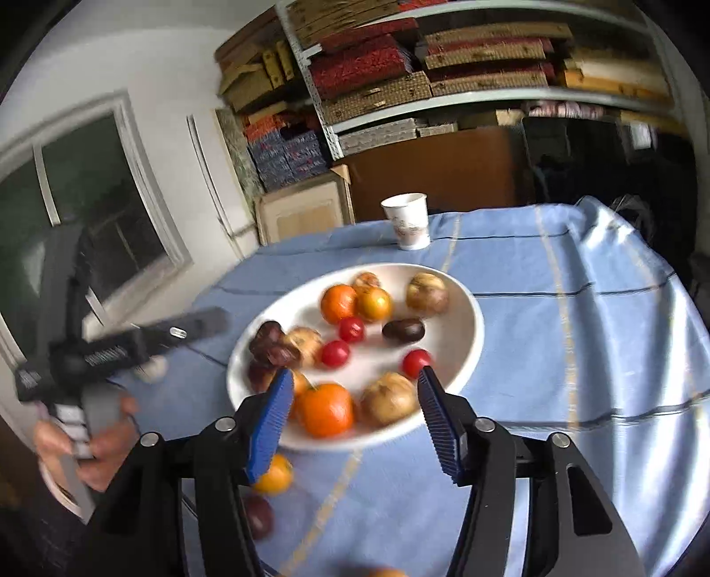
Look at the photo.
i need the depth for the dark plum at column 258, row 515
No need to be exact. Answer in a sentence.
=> The depth is 14 cm.
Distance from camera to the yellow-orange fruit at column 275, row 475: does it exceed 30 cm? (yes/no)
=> no
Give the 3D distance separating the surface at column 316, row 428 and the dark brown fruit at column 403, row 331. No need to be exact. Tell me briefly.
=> Somewhere around 12 cm.
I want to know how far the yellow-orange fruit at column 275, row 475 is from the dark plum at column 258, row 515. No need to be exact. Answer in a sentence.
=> The distance is about 3 cm.
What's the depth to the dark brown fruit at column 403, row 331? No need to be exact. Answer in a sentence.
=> It's roughly 25 cm from the lens.
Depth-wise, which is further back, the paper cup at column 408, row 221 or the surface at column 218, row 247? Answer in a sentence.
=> It's the surface at column 218, row 247.
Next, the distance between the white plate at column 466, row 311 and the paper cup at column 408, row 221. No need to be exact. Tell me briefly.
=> Just about 23 cm.
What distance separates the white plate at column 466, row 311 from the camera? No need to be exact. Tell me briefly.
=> Somewhere near 24 cm.
